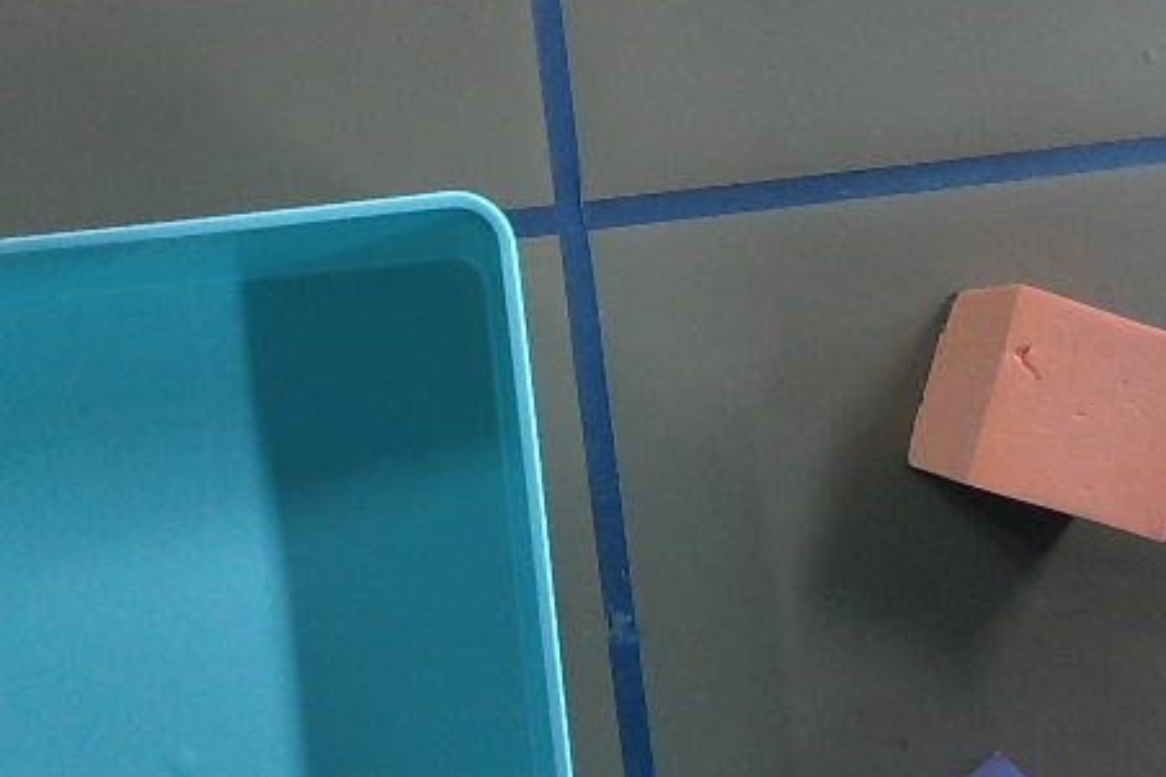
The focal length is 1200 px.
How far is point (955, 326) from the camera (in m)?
0.396
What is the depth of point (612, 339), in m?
0.399
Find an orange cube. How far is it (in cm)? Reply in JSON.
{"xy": [1064, 403], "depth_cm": 35.2}
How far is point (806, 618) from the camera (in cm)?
40.0
